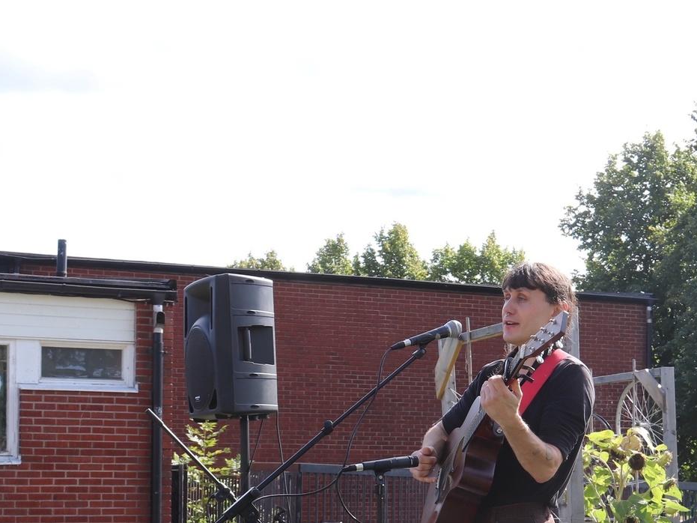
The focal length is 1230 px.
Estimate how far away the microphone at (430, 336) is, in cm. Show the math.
Edge pixels: (390, 346), (462, 325)
Actual size parallel to the image plane ~ 25.8 cm
Apparent size = sqrt((462 - 390)**2 + (346 - 325)**2) = 75 px
Distance = focal length * actual size / apparent size = 1230 * 25.8 / 75 = 423.1 cm
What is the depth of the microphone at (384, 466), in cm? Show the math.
Edge pixels: (341, 472), (419, 461)
Actual size parallel to the image plane ~ 21.9 cm
Apparent size = sqrt((419 - 341)**2 + (472 - 461)**2) = 79 px
Distance = focal length * actual size / apparent size = 1230 * 21.9 / 79 = 341.0 cm
